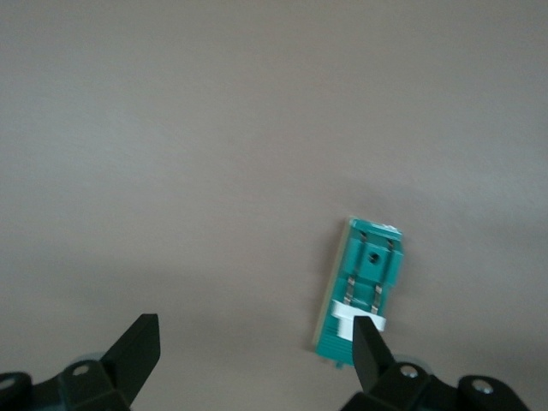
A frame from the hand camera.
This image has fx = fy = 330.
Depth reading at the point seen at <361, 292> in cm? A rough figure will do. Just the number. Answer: 26
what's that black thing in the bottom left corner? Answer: it's one of the gripper's fingers.
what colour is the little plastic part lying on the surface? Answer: teal green
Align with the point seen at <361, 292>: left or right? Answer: right
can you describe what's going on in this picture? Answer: a small plastic part with a bit of white on it is lying on a plain greyish surface. two dark gripper fingers poke in from the bottom corners, and the right one slightly overlaps the part. the rest of the surface is empty.
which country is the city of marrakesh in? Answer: morocco
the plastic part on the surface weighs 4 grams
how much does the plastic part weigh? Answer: 4 grams
